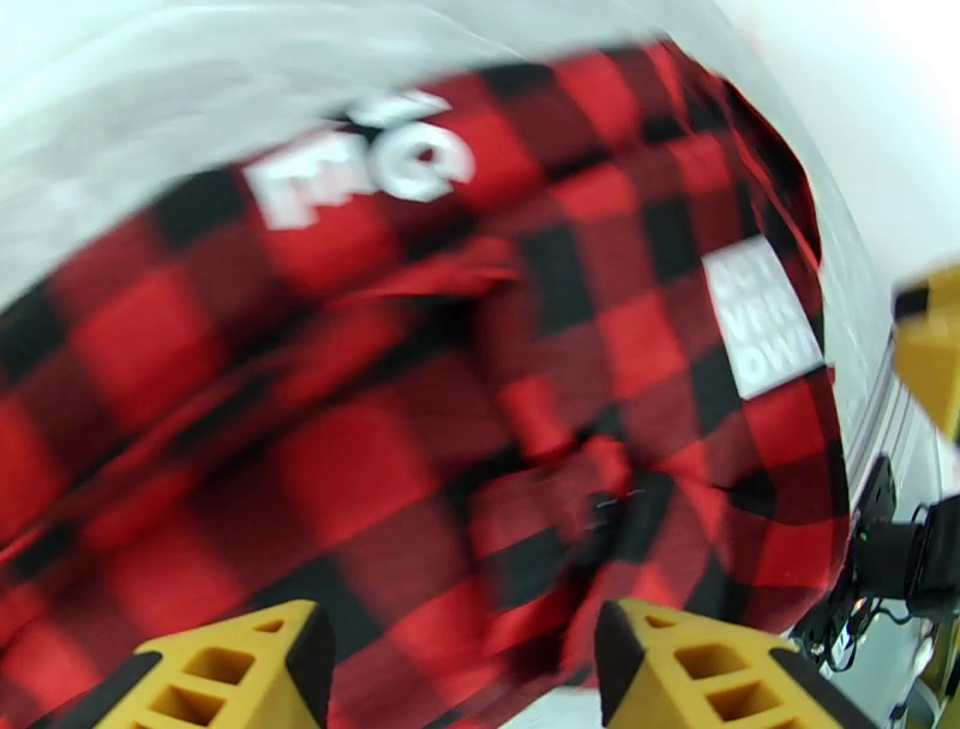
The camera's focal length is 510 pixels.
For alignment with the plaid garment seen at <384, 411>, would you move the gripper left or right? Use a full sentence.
For alignment with the plaid garment seen at <384, 411>, the direction of travel is left.
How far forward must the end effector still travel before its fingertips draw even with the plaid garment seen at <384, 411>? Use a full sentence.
Projected onto the approach axis, the distance from the fingertips to the plaid garment seen at <384, 411> comes to 0.08 m.
